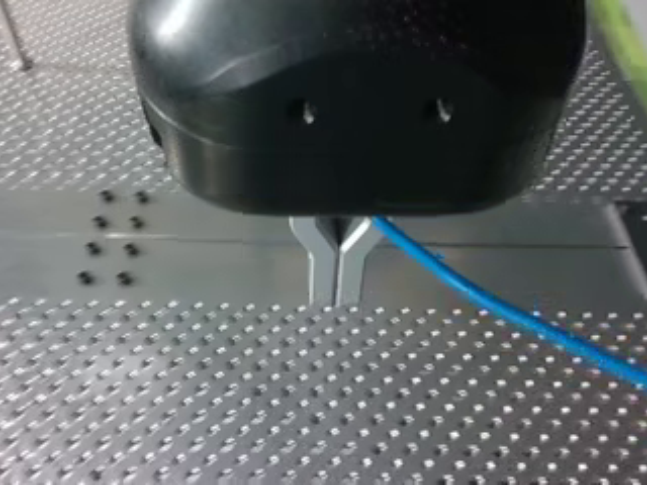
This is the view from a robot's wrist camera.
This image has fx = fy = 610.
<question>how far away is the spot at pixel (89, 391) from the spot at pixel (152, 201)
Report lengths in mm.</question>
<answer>184 mm or so.</answer>
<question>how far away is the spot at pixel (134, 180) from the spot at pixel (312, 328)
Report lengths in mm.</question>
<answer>221 mm or so.</answer>
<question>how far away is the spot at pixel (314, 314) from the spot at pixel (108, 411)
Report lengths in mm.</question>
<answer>163 mm or so.</answer>
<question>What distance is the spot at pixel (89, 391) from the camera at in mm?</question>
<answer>I'd say 414 mm.</answer>
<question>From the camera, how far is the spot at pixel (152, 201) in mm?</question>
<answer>I'd estimate 534 mm.</answer>
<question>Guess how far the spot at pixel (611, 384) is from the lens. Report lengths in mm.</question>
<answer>Maybe 450 mm.</answer>
